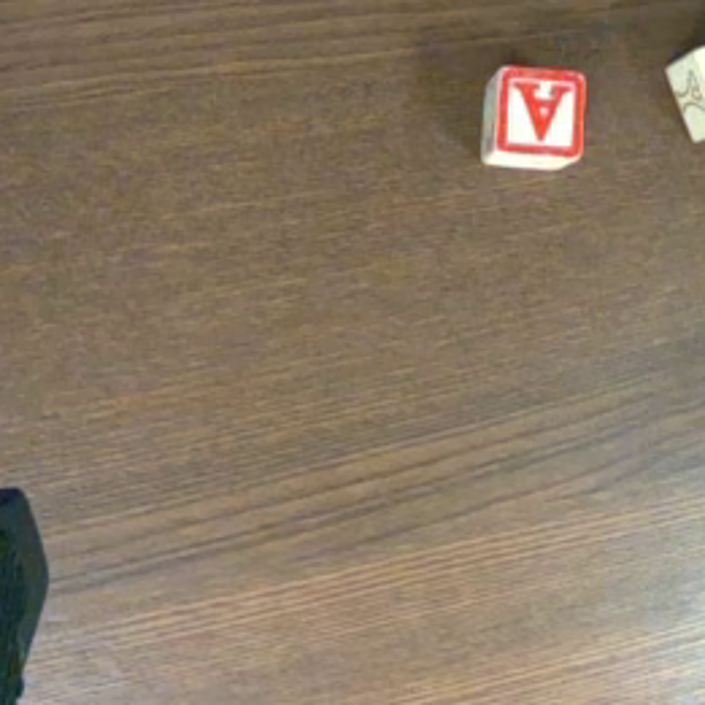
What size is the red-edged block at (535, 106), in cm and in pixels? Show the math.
Real size: about 3.3 cm
Edges: (531, 169), (538, 72)
Size in pixels = sqrt((538 - 531)^2 + (169 - 72)^2) = 97 px
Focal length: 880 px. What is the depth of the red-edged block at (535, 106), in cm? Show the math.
Depth = focal length * real size / size in pixels = 880 * 3.3 / 97 = 29.9 cm
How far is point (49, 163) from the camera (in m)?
0.299
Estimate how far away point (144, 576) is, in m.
0.295
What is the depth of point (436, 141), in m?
0.320
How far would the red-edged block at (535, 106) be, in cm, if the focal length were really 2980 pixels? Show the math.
Depth = focal length * real size / size in pixels = 2980 * 3.3 / 97 = 101.4 cm
